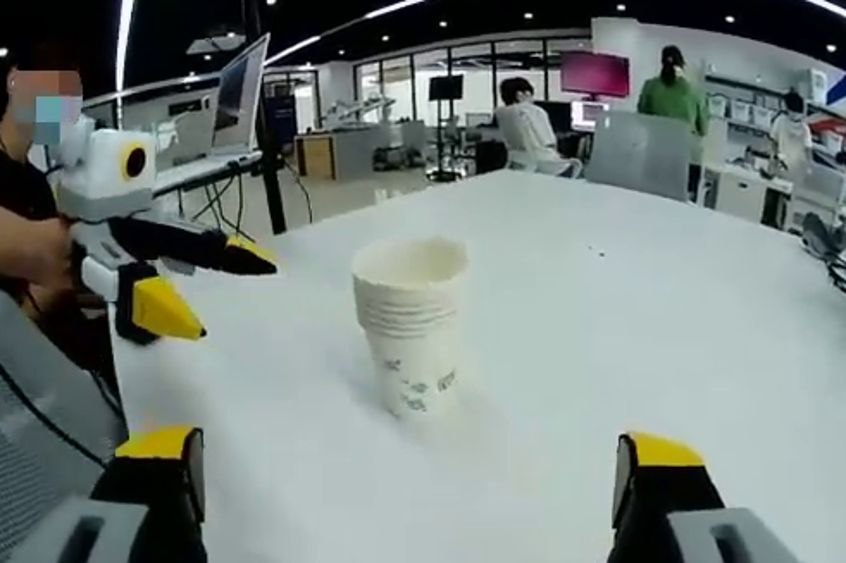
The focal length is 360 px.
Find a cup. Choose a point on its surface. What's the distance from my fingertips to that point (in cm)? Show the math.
Where the fingertips would meet: pixel (437, 408), depth ≈ 12.8 cm
Cup: pixel (423, 371), depth ≈ 22.5 cm
Forward = object depth - fingertip depth = 22.5 - 12.8 = 9.7 cm
Right of the fingertips ≈ -0.2 cm
Down from the fingertips ≈ 1.5 cm
Total distance = √(forward² + right² + down²) = √(9.7² + (-0.2)² + 1.5²) = 9.8 cm
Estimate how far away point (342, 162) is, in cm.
477.9
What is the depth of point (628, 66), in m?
2.18
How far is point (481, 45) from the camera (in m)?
4.83
